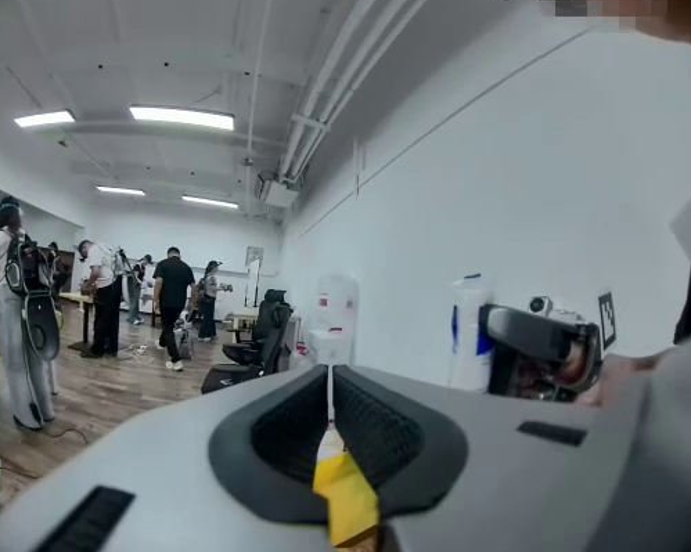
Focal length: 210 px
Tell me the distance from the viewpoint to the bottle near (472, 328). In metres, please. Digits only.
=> 0.154
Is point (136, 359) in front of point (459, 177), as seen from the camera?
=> no
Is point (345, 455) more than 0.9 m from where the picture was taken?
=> no
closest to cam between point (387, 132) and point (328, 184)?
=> point (387, 132)
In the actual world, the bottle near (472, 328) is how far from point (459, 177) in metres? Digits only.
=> 1.054
